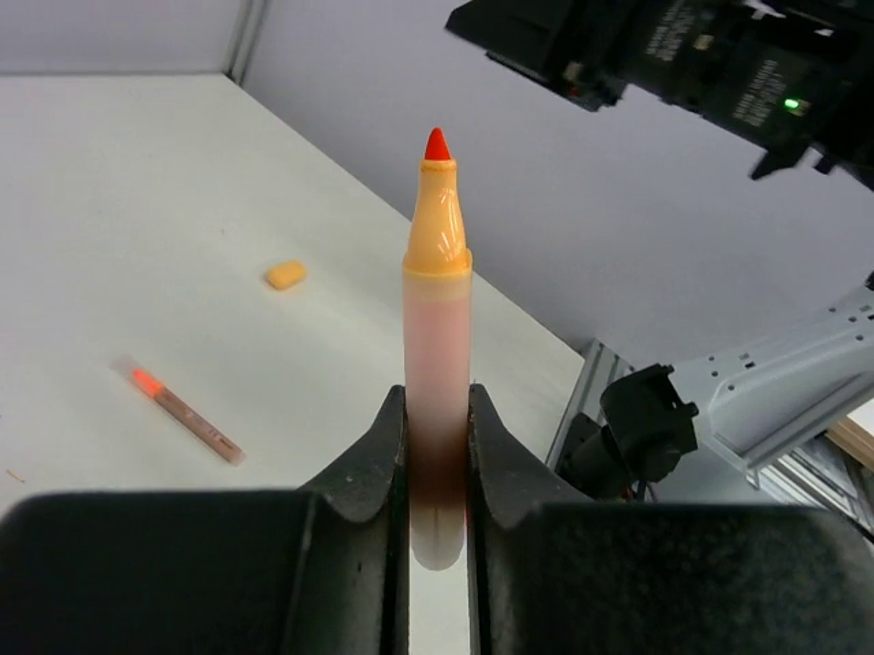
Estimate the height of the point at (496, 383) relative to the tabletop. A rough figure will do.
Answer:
around 0 centimetres
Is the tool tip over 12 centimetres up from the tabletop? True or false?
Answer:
true
